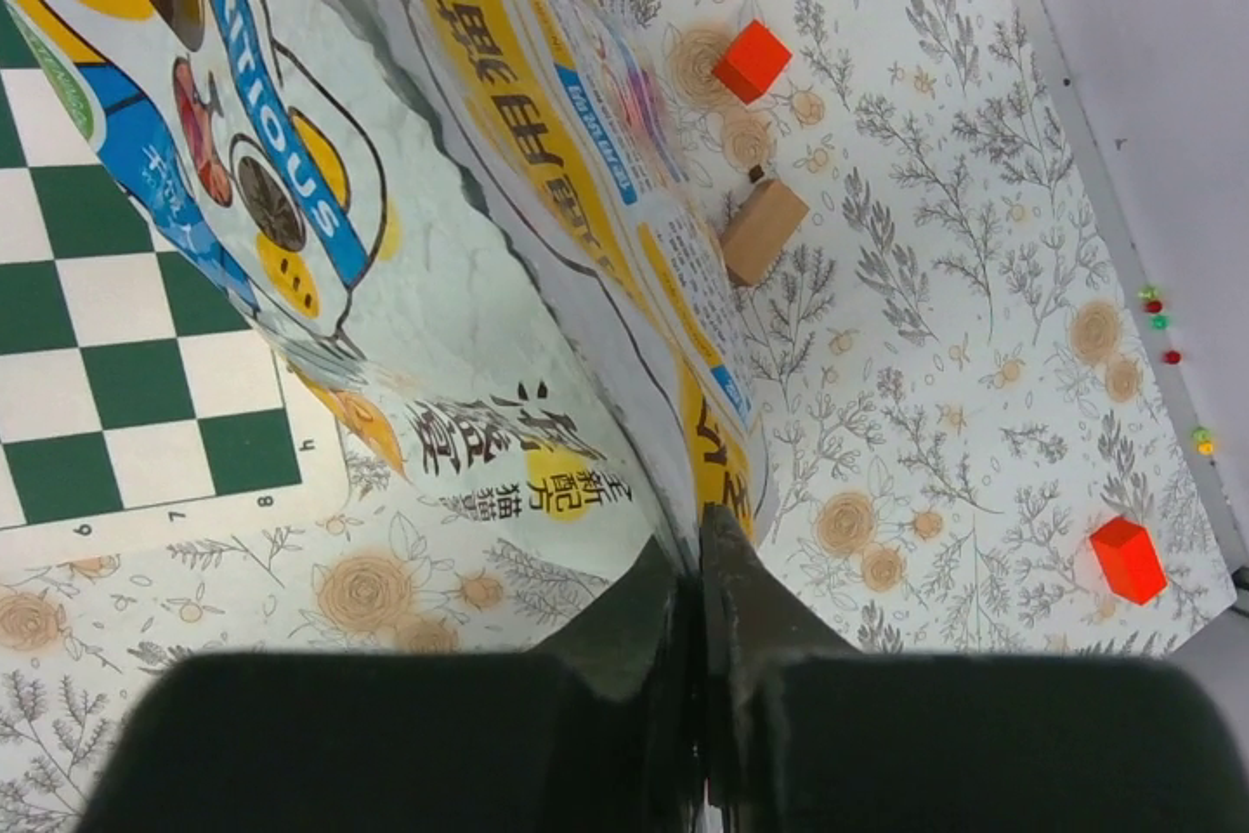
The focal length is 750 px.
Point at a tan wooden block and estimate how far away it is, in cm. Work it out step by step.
Position in the image: (771, 216)
Opposite edges: (735, 217), (781, 248)
Apparent size = sqrt((781 - 735)^2 + (248 - 217)^2) = 55 px
Physical size ≈ 2.8 cm
Distance = focal length * physical size / apparent size = 750 * 2.8 / 55 = 38.2 cm
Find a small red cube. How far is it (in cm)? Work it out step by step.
Position in the image: (750, 65)
Opposite edges: (732, 44), (774, 81)
Apparent size = sqrt((774 - 732)^2 + (81 - 44)^2) = 56 px
Physical size ≈ 2.6 cm
Distance = focal length * physical size / apparent size = 750 * 2.6 / 56 = 34.8 cm
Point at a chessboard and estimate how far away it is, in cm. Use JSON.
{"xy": [148, 434], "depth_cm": 33.4}
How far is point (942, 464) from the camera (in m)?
0.46
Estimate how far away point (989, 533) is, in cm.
47.8
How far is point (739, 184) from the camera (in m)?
0.39
